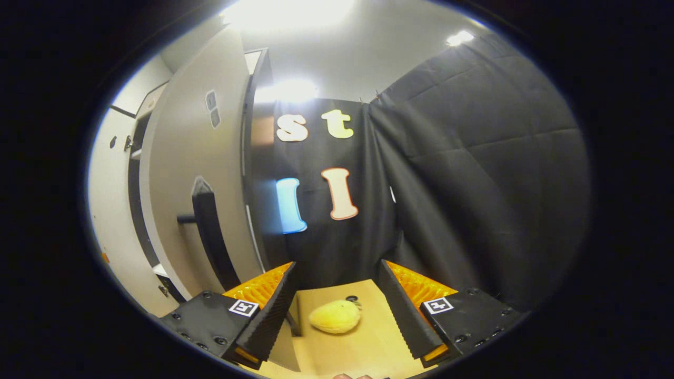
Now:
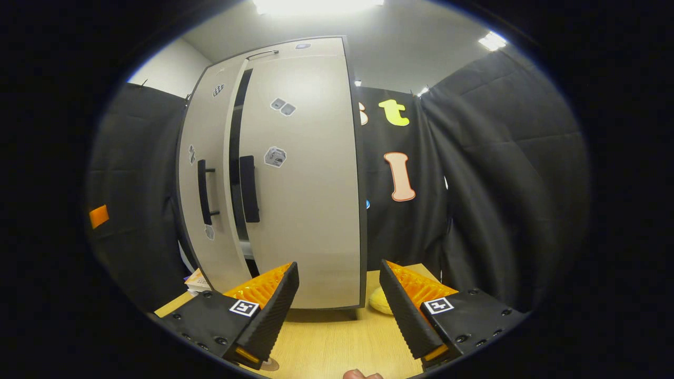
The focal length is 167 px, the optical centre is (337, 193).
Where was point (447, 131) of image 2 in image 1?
[393, 141]
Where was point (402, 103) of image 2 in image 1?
[347, 113]
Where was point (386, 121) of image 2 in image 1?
[328, 134]
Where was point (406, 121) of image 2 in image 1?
[350, 132]
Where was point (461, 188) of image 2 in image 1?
[408, 202]
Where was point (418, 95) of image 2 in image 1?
[367, 102]
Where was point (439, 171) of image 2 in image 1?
[385, 185]
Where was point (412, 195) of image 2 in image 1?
[353, 211]
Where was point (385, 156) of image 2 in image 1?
[323, 172]
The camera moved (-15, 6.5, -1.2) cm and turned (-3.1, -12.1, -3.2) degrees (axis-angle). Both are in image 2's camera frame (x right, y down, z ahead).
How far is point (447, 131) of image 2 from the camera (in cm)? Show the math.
In image 1: (393, 141)
Lens distortion: too large to triangulate
Estimated depth ≈ 82.5 cm
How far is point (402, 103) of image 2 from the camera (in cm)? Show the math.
In image 1: (347, 113)
Lens distortion: too large to triangulate
Estimated depth ≈ 104.0 cm
